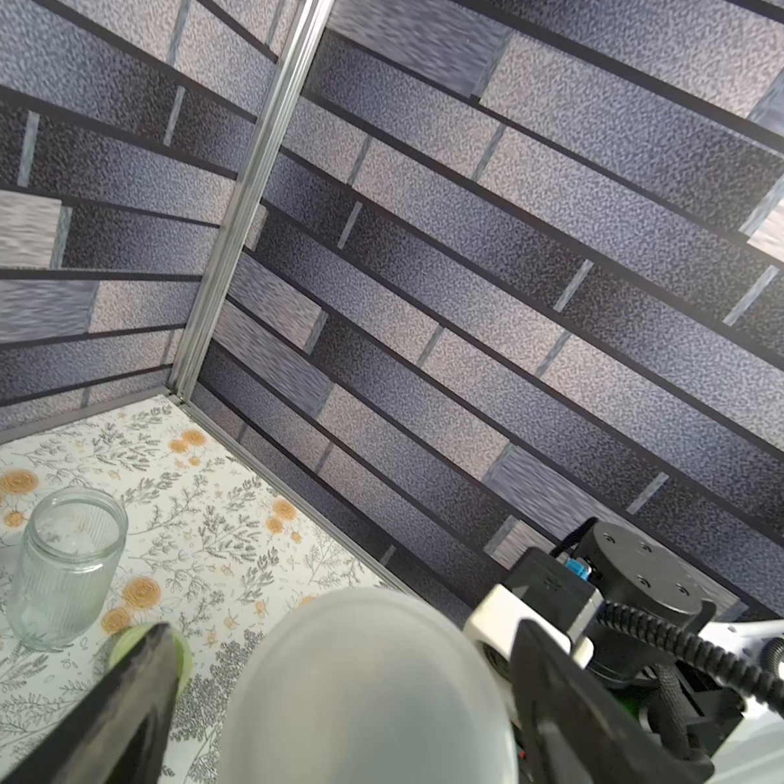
<question>remaining TCP advance to the jar seen at (77, 526) in metres?</question>
<answer>0.226</answer>
<question>Is the jar seen at (77, 526) on the gripper's right or left side?</question>
<answer>left</answer>
<question>Which way should you move, and how far in each direction, so you point directly at the frosted lid seen at (368, 730) in metres?</question>
<answer>right 0.005 / down 0.001</answer>
